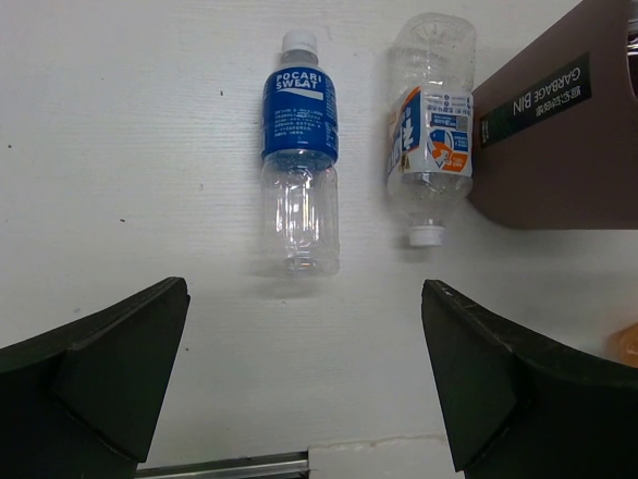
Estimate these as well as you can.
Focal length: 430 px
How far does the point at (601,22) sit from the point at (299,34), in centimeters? Around 22.3 centimeters, point to point.
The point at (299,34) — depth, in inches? Depth: 14.3 inches.
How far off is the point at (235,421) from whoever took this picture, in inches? I'd say 14.6 inches.
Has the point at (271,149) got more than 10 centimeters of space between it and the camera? yes
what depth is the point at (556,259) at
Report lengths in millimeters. Roughly 440 millimeters from the viewpoint.
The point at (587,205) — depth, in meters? Estimated at 0.293 meters.
